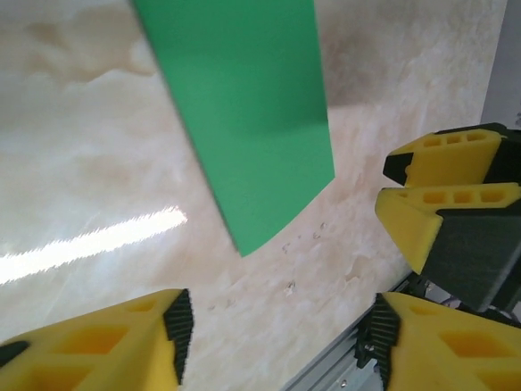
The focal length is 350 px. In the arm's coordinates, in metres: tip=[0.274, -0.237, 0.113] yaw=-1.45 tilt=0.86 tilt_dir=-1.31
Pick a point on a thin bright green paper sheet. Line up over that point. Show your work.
Thin bright green paper sheet: pixel (230, 27)
Spot straight below the gripper: (114, 205)
Offset right in the picture: about 0.070 m
Offset up in the picture: about 0.076 m
Picture right, in the arm's axes = (cos(yaw), sin(yaw)) = (cos(-1.45), sin(-1.45)) = (0.121, -0.993)
Picture up, in the arm's axes = (-sin(yaw), cos(yaw)) = (0.993, 0.121)
Move = offset right * picture right + offset up * picture up = 0.070 * (0.121, -0.993) + 0.076 * (0.993, 0.121) = (0.084, -0.060) m
New position = tip + move = (0.274, -0.237) + (0.084, -0.060) = (0.358, -0.297) m
Distance to move = sqrt(0.084^2 + (-0.060)^2) = 0.103 m
Lined up before moving (within 0.02 m)? 0.103 >= 0.02, so no
